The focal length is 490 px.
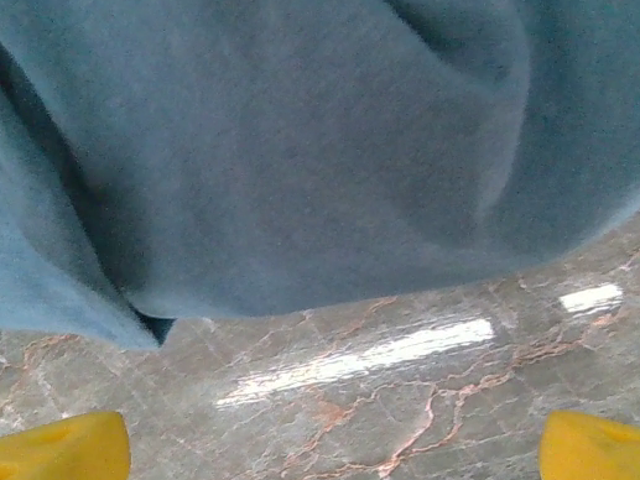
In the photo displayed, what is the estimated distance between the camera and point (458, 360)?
0.464 feet

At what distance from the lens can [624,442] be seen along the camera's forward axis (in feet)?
0.24

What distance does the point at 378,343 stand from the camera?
0.477 feet

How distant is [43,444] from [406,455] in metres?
0.11

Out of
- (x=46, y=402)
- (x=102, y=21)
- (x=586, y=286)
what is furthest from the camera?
(x=46, y=402)

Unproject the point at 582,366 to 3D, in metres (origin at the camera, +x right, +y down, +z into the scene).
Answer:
(0.074, 0.036, 0.134)

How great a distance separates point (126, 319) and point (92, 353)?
2.46 inches

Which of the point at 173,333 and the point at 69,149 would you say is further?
the point at 173,333

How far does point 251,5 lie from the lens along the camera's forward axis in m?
0.09

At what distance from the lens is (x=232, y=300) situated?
0.12 m

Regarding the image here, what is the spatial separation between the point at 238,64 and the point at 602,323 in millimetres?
114

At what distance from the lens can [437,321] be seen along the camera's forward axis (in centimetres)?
13.9

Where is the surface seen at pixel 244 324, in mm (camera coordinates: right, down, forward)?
(-24, 27, 154)

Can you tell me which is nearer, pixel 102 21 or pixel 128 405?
pixel 102 21

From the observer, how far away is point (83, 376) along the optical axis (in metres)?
0.18

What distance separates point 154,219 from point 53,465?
0.06 metres

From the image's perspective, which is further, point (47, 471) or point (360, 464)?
point (360, 464)

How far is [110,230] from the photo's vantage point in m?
0.12

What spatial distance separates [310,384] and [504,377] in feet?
0.20

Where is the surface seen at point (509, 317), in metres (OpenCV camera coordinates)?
(0.053, 0.022, 0.134)

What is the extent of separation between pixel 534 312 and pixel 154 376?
126mm

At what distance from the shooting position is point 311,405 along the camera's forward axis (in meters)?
0.16

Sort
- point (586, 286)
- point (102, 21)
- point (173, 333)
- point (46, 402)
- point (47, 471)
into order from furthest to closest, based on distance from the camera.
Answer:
1. point (46, 402)
2. point (173, 333)
3. point (586, 286)
4. point (102, 21)
5. point (47, 471)
